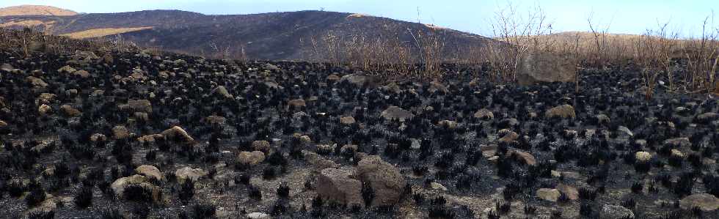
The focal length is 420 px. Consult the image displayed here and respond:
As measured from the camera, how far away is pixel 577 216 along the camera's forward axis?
240 inches

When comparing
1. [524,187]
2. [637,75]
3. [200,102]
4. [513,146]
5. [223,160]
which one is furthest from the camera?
[637,75]

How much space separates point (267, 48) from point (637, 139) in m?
53.7

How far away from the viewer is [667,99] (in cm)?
1584

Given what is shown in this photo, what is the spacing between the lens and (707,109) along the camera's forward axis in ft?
44.1

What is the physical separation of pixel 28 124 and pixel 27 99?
3.24 metres

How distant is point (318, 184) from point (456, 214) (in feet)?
7.10

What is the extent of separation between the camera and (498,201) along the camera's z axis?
21.3 feet

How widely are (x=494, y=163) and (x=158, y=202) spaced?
622cm

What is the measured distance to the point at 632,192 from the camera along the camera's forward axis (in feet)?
23.2

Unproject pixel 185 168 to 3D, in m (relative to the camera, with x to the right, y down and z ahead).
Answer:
(-3.08, 1.04, 7.45)

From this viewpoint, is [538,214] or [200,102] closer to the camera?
[538,214]

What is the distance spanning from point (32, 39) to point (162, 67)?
40.0 ft

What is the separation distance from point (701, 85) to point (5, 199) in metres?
21.8

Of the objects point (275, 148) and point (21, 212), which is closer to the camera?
point (21, 212)

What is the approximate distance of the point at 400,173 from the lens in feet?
24.0

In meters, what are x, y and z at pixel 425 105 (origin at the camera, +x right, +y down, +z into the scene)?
(2.41, -0.16, 15.18)

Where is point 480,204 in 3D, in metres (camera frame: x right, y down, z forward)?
(1.91, 1.50, 6.59)

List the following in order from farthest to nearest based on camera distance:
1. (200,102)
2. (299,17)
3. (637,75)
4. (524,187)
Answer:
(299,17) > (637,75) > (200,102) > (524,187)

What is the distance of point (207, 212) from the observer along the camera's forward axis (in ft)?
19.0

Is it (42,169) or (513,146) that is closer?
(42,169)

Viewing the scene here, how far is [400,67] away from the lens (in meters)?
24.5

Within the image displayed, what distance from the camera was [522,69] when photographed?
21.2 meters
